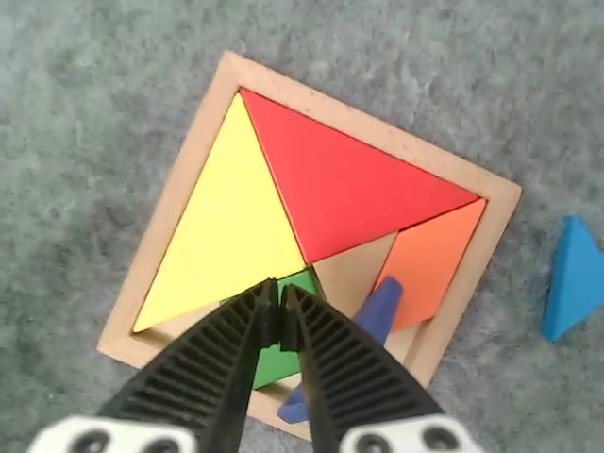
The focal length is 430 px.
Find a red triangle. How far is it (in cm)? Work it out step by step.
Pixel: (349, 189)
Edge pixels: (305, 261), (360, 142)
Size in the image = √((360 - 305)² + (261 - 142)²) = 131 px
Actual size ≈ 4.9 cm
Depth = focal length · actual size / size in the image = 430 · 4.9 / 131 = 16.1 cm
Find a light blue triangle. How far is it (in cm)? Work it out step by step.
Pixel: (571, 278)
Edge pixels: (570, 329), (586, 226)
Size in the image = √((586 - 570)² + (329 - 226)²) = 104 px
Actual size ≈ 4.0 cm
Depth = focal length · actual size / size in the image = 430 · 4.0 / 104 = 16.5 cm
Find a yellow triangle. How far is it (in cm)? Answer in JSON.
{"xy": [226, 236], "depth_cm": 16.0}
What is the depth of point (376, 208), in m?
0.159
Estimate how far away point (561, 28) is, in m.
0.166
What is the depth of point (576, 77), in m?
0.168
